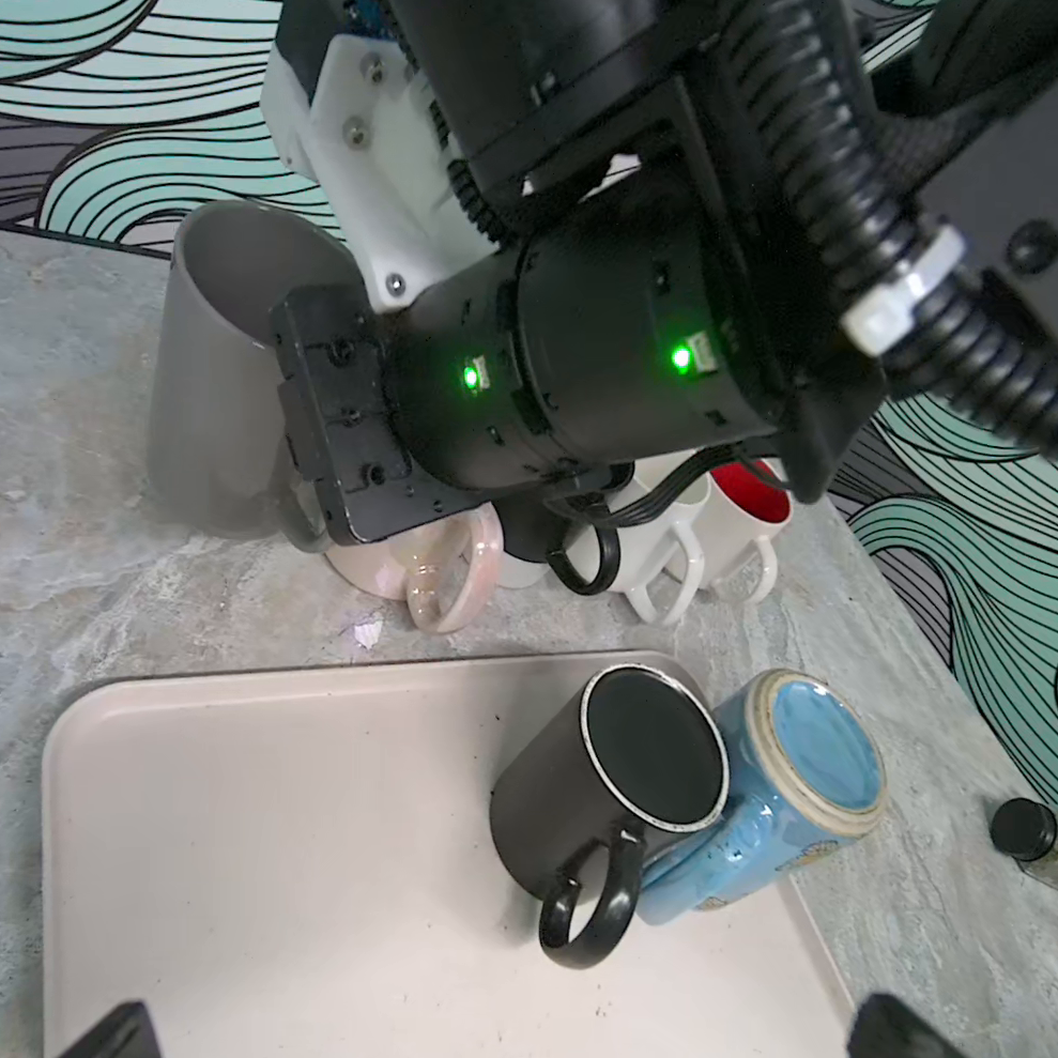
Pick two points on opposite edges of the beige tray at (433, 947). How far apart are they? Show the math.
Physical size ≈ 39.7 cm
Opposite edges: (45, 951), (822, 945)
Size in pixels = sqrt((822 - 45)^2 + (951 - 945)^2) = 777 px
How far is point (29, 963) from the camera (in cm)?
26.7
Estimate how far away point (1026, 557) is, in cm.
67.9
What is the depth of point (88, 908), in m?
0.28
